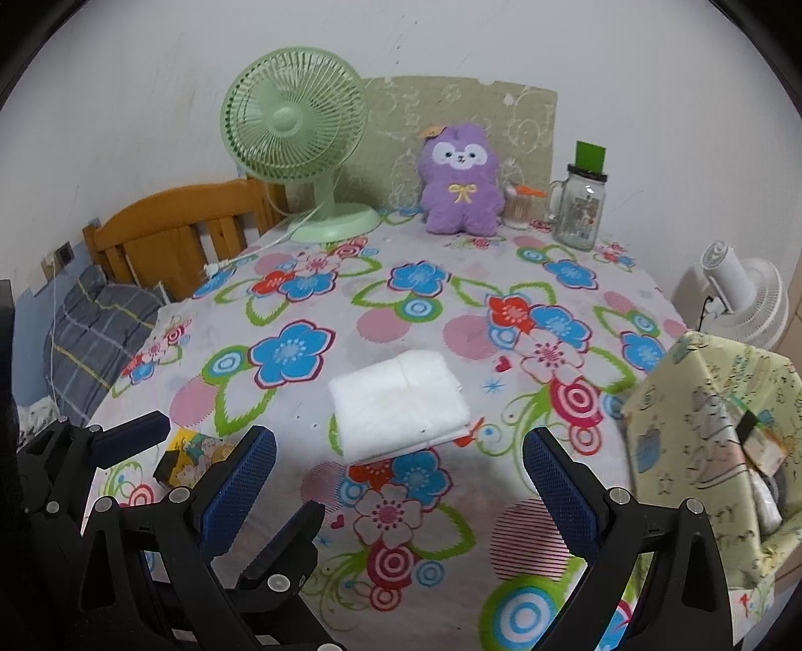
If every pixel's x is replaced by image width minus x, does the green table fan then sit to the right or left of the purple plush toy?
Right
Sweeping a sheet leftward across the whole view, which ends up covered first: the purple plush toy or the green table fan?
The purple plush toy
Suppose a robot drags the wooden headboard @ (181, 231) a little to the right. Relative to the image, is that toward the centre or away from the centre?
Toward the centre
